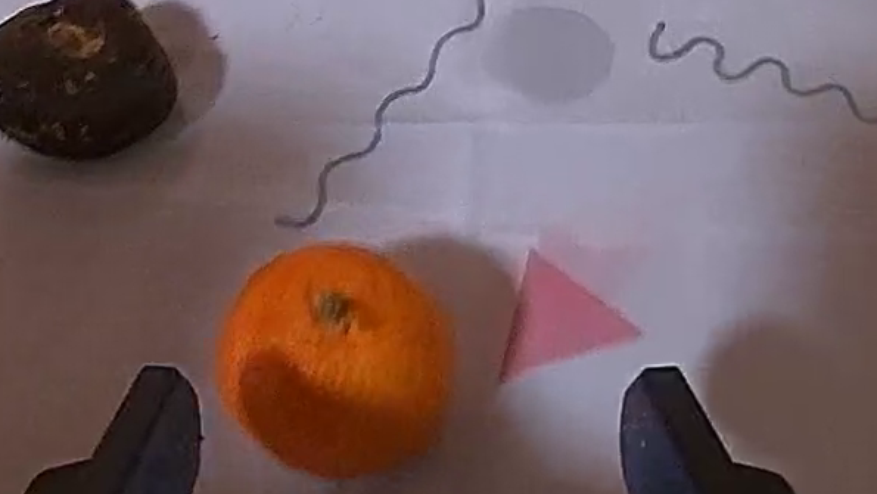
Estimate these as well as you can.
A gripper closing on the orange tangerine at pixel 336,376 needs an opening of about 38 mm.
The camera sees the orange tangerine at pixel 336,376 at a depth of 133 mm.
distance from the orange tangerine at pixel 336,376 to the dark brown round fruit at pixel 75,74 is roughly 100 mm
